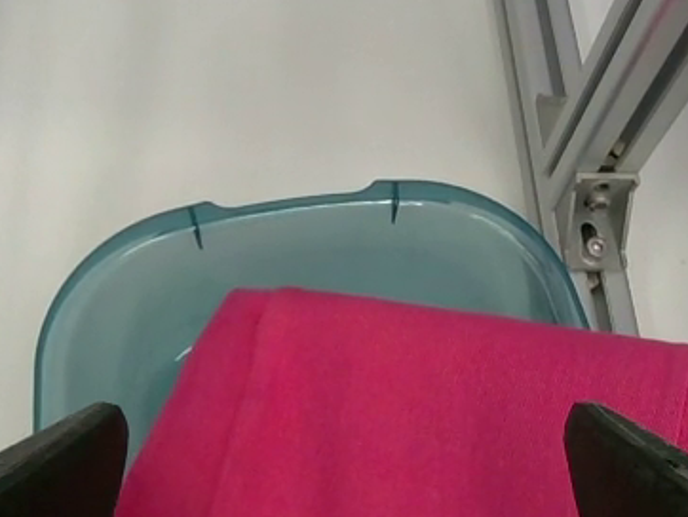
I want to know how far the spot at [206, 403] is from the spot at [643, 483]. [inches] 11 in
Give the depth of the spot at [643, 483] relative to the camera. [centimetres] 11 cm
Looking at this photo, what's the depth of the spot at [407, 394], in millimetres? 329 mm
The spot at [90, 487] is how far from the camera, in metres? 0.13 m
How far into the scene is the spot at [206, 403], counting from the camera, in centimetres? 35 cm
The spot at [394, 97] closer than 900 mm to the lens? Yes
